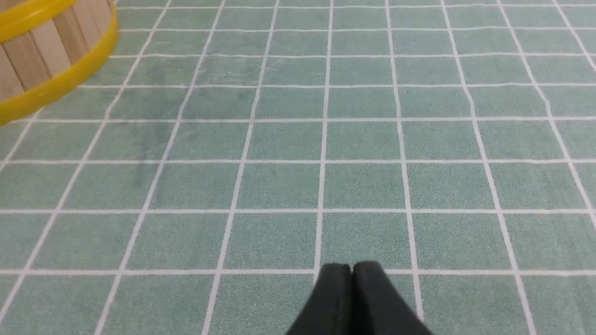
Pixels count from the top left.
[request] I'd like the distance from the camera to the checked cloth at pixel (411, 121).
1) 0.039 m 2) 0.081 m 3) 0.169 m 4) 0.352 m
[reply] 4
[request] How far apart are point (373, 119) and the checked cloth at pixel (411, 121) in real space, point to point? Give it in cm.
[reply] 2.5 cm
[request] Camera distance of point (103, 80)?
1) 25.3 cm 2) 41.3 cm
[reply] 2
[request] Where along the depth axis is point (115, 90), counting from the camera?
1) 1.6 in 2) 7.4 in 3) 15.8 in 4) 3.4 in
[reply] 3
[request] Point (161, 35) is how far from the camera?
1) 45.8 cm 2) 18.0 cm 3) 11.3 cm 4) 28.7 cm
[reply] 1
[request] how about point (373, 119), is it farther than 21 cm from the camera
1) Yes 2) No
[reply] 1
